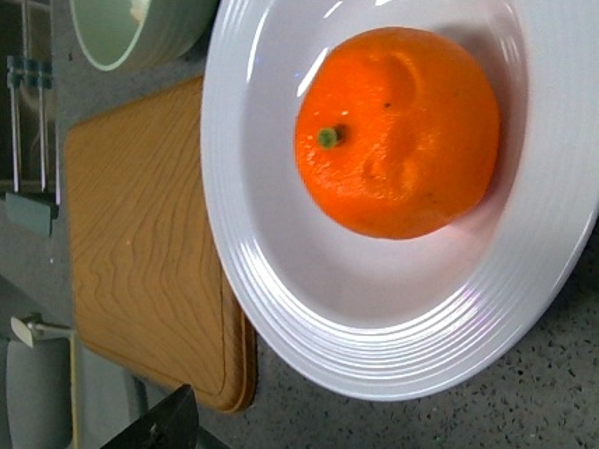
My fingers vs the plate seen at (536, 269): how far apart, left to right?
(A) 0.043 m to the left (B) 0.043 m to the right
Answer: B
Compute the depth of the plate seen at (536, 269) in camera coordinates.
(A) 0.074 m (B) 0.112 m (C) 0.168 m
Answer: C
